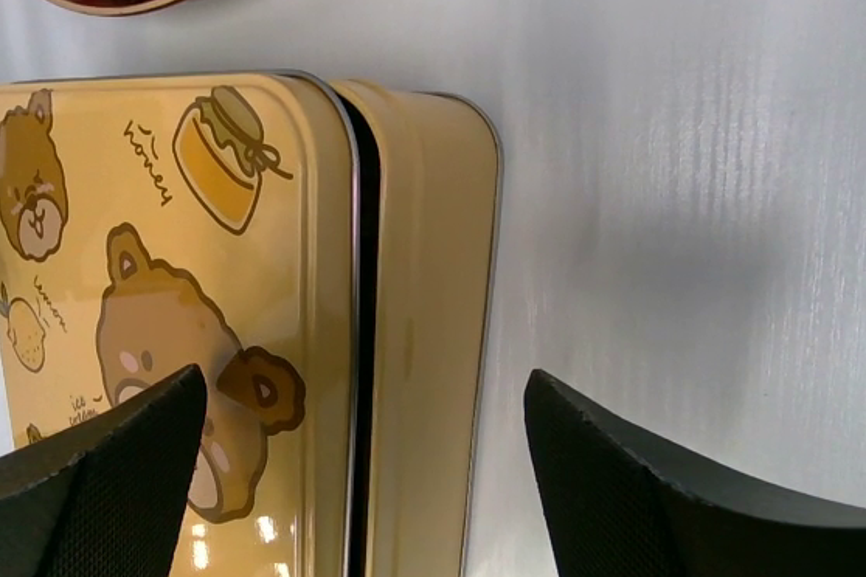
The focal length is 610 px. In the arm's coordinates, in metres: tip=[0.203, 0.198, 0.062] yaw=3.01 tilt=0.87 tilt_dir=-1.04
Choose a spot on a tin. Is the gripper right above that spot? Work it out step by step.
Tin: pixel (412, 331)
Going straight down, the gripper lands at: (363, 387)
Offset right in the picture: about 0.009 m
Offset up in the picture: about 0.014 m
Picture right, in the arm's axes = (cos(yaw), sin(yaw)) = (cos(3.01), sin(3.01)) = (-0.991, 0.131)
Picture up, in the arm's axes = (-sin(yaw), cos(yaw)) = (-0.131, -0.991)
Move = offset right * picture right + offset up * picture up = 0.009 * (-0.991, 0.131) + 0.014 * (-0.131, -0.991) = (-0.011, -0.013) m
Goal = tip + move = (0.203, 0.198) + (-0.011, -0.013) = (0.192, 0.185) m
Distance to move = sqrt((-0.011)^2 + (-0.013)^2) = 0.017 m
Lined up (within 0.02 m)? 0.017 < 0.02, so yes
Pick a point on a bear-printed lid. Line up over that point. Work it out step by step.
Bear-printed lid: pixel (155, 222)
Going straight down, the gripper lands at: (363, 387)
Offset right in the picture: about -0.050 m
Offset up in the picture: about 0.039 m
Picture right, in the arm's axes = (cos(yaw), sin(yaw)) = (cos(3.01), sin(3.01)) = (-0.991, 0.131)
Picture up, in the arm's axes = (-sin(yaw), cos(yaw)) = (-0.131, -0.991)
Move = offset right * picture right + offset up * picture up = -0.050 * (-0.991, 0.131) + 0.039 * (-0.131, -0.991) = (0.044, -0.045) m
Goal = tip + move = (0.203, 0.198) + (0.044, -0.045) = (0.247, 0.153) m
Distance to move = sqrt(0.044^2 + (-0.045)^2) = 0.063 m
Lined up before moving (within 0.02 m)? 0.063 >= 0.02, so no
